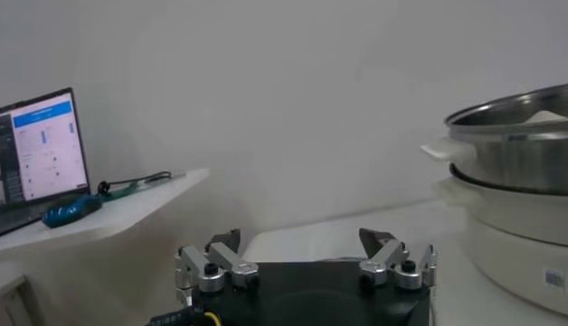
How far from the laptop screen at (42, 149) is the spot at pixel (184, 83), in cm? It's about 36.4 cm.
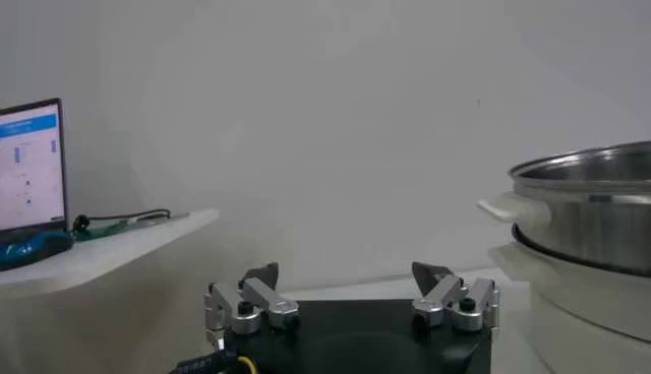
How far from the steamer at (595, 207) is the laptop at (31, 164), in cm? It's about 85.9 cm.
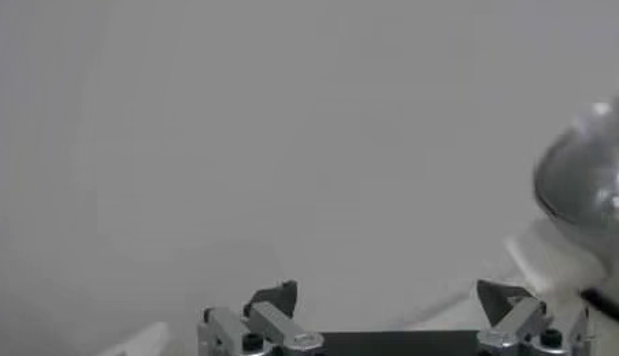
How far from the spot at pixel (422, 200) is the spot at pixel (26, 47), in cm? It's about 57.0 cm.
